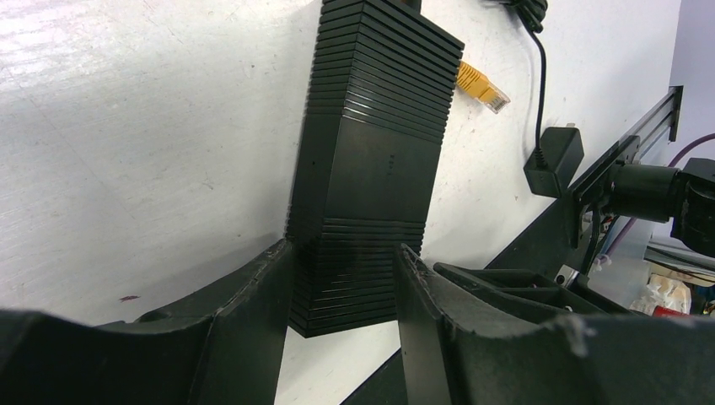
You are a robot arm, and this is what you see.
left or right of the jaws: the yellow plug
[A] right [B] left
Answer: A
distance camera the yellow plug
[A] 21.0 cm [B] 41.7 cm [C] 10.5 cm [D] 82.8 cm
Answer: A
